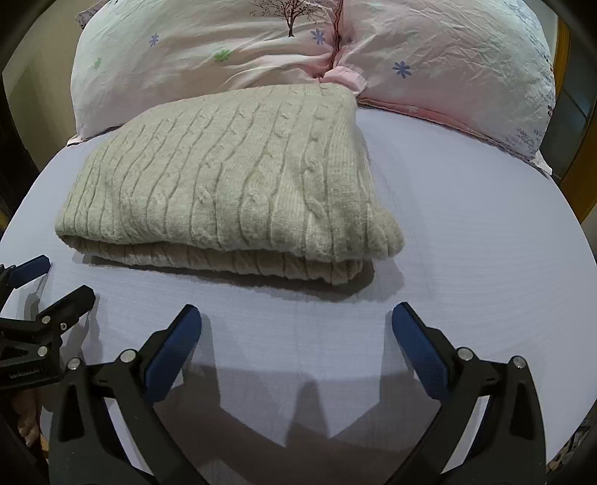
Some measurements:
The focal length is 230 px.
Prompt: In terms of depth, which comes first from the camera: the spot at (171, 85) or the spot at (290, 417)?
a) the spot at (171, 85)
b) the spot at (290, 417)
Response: b

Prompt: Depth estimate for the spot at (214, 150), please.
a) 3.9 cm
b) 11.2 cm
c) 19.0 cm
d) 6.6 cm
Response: b

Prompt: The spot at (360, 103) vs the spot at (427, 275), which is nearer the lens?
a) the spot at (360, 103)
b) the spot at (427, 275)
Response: b

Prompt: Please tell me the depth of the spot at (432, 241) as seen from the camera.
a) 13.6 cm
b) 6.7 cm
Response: a

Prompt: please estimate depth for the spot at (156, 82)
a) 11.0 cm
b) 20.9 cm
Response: b

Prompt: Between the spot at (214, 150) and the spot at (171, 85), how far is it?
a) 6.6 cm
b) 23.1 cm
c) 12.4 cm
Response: b

